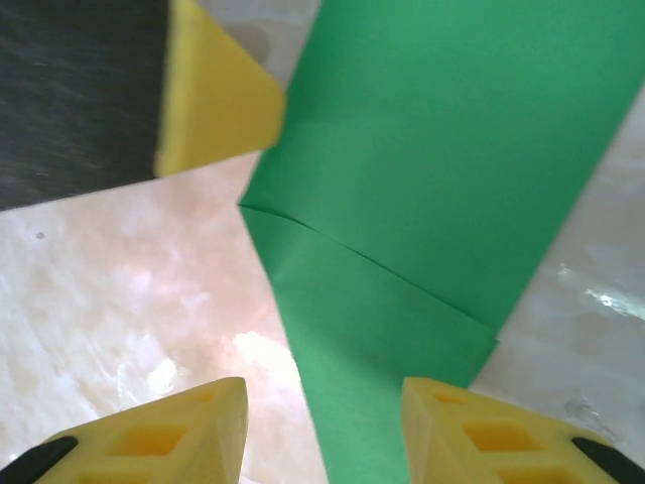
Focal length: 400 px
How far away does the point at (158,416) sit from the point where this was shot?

7.1cm.

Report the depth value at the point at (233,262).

14.8cm.

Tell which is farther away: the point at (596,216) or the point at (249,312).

The point at (249,312).

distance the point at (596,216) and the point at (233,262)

11.6cm.

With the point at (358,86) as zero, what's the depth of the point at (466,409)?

-5.3cm.

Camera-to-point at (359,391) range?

13.1cm.

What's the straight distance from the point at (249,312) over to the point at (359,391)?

4.8cm.

